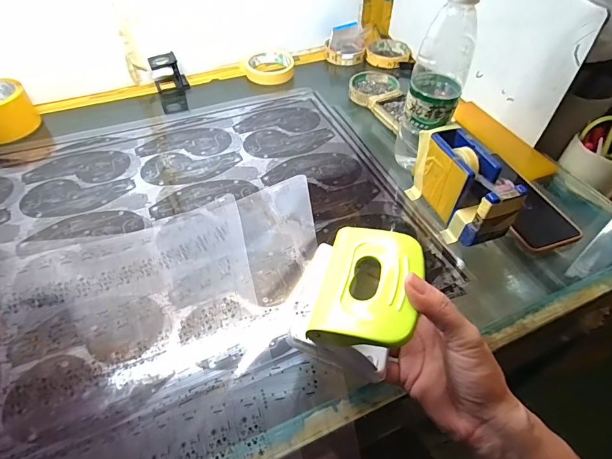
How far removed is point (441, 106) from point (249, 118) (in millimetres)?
301

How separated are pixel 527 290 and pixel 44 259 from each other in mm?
681

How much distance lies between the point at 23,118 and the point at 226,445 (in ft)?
1.97

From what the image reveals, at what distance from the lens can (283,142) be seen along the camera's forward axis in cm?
56.8

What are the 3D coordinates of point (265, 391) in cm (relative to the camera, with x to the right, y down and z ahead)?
(-2.8, 11.2, 26.1)

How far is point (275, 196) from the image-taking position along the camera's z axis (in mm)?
480

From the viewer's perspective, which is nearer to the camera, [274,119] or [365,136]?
[274,119]

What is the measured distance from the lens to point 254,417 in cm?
25.3

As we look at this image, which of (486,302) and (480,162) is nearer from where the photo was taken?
(480,162)

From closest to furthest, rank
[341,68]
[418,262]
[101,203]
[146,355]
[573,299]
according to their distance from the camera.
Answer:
1. [418,262]
2. [146,355]
3. [573,299]
4. [101,203]
5. [341,68]

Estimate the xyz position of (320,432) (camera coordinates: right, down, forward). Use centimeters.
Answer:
(1.2, 16.7, 31.3)

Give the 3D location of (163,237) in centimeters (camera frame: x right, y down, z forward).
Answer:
(-16.2, 0.9, 43.0)

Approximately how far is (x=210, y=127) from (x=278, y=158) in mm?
136

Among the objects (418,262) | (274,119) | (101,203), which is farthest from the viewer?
(274,119)

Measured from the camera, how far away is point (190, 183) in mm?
505

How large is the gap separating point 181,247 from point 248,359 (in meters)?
0.18

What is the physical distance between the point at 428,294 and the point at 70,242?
39.7 cm

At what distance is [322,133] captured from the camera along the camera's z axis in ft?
1.91

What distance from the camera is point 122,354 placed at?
33.5cm

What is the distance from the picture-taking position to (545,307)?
39.1 cm

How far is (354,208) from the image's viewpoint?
1.568ft

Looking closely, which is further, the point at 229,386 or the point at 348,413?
the point at 348,413

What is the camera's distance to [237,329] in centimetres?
29.8
